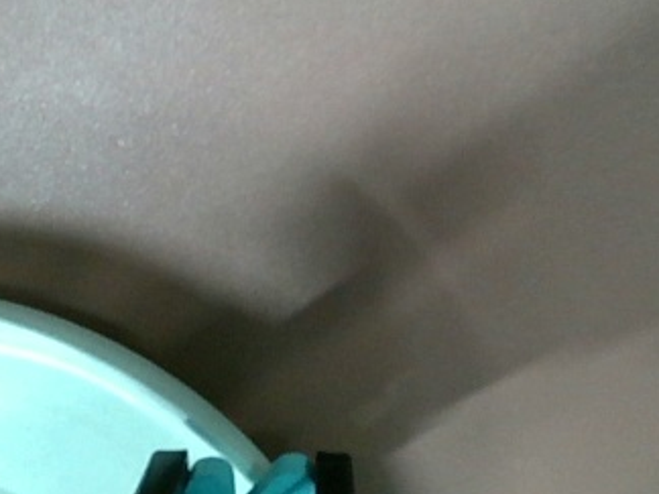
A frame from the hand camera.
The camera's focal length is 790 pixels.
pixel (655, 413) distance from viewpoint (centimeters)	18
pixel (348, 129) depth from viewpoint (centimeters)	16
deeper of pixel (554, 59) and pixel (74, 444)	pixel (74, 444)
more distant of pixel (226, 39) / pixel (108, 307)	pixel (108, 307)
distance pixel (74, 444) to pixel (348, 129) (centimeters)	11
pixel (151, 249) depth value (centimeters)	18
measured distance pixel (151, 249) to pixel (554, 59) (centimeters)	10
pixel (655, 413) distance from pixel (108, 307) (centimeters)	13
